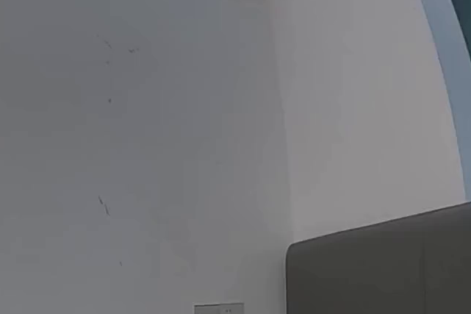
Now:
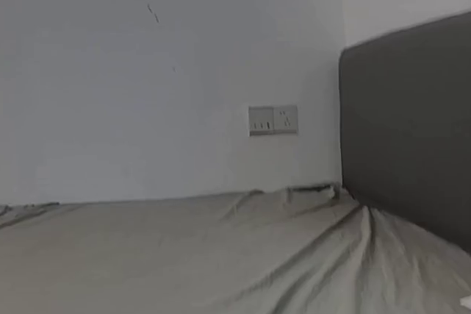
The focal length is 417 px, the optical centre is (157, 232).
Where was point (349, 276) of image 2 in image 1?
out of view
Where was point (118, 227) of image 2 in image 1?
out of view
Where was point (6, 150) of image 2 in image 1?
out of view
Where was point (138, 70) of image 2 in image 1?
[85, 263]
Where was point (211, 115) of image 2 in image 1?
[156, 312]
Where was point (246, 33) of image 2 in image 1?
[195, 229]
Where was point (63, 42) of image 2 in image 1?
[13, 226]
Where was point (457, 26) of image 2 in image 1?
[406, 234]
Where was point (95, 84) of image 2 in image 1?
[41, 273]
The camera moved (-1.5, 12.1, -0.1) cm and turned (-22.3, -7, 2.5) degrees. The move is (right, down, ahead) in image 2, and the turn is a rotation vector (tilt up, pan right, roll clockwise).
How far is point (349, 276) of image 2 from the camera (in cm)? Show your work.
In image 1: out of view, so can't triangulate
Depth: about 68.2 cm
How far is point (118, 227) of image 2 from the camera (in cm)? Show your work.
In image 1: out of view, so can't triangulate
Depth: about 111.5 cm
